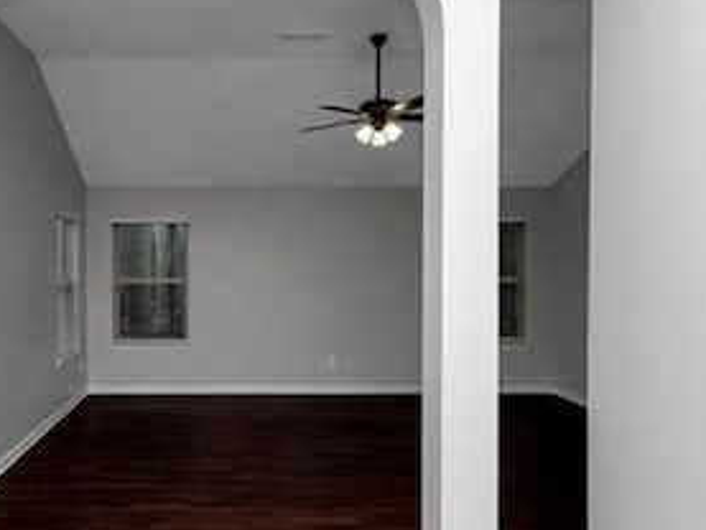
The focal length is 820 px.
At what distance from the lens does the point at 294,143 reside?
7.65 m

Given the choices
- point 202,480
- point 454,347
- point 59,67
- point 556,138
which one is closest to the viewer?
point 454,347

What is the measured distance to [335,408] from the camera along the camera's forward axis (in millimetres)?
7821

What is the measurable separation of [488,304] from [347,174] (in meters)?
5.74

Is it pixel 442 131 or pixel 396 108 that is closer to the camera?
pixel 442 131

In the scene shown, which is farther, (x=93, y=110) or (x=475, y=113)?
(x=93, y=110)

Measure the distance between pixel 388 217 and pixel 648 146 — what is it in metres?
6.09

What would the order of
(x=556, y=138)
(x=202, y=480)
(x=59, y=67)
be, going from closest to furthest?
(x=202, y=480) < (x=59, y=67) < (x=556, y=138)

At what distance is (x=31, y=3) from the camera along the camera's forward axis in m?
5.18

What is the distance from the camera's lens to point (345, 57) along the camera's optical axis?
20.7ft

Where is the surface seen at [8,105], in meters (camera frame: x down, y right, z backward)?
(-1.06, -2.29, -5.43)

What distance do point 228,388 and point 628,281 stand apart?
6.39 metres

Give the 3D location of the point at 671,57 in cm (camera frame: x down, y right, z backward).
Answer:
(-61, 94, -245)

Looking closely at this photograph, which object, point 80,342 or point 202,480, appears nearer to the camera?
point 202,480

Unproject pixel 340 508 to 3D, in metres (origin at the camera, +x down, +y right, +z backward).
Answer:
(1.39, -0.07, -4.61)

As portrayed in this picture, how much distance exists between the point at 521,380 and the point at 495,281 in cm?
641

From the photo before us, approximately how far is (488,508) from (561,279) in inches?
246

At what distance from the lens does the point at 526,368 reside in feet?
29.1

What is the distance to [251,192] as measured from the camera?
28.0 ft

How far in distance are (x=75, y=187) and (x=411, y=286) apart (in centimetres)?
352

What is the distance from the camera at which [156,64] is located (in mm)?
6460

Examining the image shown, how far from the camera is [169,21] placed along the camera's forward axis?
18.1 ft

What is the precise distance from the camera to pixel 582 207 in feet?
26.1
